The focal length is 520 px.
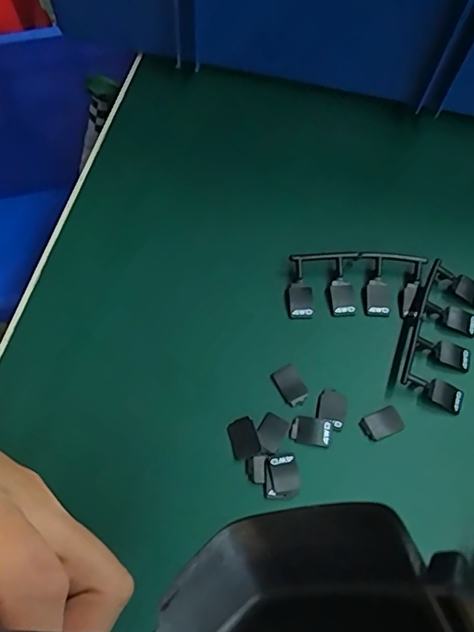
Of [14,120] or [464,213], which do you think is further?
[14,120]

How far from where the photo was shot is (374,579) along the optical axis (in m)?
0.067

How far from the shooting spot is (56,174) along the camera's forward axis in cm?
100.8

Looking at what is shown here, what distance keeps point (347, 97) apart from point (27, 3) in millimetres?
1072

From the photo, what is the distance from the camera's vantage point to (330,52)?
319 millimetres

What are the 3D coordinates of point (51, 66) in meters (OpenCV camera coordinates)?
(-0.321, -0.425, 0.926)

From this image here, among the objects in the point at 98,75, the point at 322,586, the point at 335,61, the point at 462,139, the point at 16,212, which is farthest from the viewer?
the point at 16,212

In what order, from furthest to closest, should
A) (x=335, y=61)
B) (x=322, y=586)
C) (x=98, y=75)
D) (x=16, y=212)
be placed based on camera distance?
(x=16, y=212)
(x=98, y=75)
(x=335, y=61)
(x=322, y=586)

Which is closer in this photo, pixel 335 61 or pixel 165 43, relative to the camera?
pixel 165 43

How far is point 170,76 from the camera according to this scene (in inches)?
11.67

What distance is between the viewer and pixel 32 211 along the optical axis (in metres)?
1.021

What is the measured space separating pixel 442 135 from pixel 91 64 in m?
0.788

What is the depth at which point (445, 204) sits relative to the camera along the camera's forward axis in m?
0.294

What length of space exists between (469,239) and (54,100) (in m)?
0.867

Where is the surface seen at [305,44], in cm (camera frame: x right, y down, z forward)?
(4.0, -15.8, 32.6)

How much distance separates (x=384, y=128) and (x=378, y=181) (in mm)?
27

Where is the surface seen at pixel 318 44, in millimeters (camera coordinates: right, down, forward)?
(46, -155, 318)

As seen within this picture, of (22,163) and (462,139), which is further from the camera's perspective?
(22,163)

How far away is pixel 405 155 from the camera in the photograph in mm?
295

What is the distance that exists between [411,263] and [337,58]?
146 millimetres

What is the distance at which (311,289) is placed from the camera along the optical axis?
24.4 centimetres

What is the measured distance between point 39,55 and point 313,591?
1035 millimetres

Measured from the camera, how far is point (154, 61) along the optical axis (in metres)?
0.300
